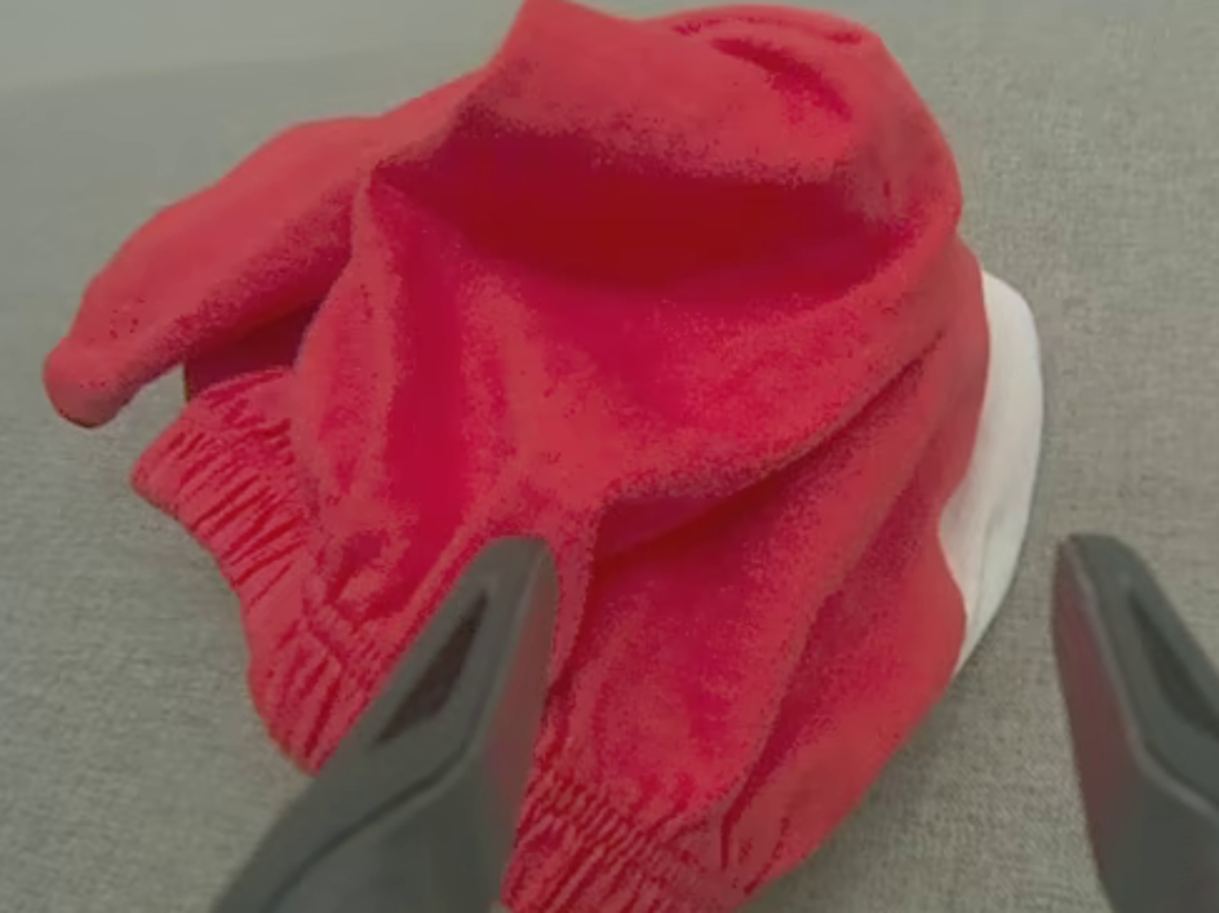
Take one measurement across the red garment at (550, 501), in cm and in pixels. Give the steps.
True size ≈ 10.6 cm
Opposite edges: (253, 699), (954, 235)
Size in the image = √((954 - 253)² + (699 - 235)²) = 841 px
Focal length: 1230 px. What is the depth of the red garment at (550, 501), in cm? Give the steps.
Distance from the camera = focal length · true size / size in the image = 1230 · 10.6 / 841 = 15.5 cm
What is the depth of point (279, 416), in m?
0.199
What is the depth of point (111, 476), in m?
0.275
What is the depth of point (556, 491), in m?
0.140
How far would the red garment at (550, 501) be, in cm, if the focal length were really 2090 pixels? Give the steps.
Distance from the camera = focal length · true size / size in the image = 2090 · 10.6 / 841 = 26.3 cm
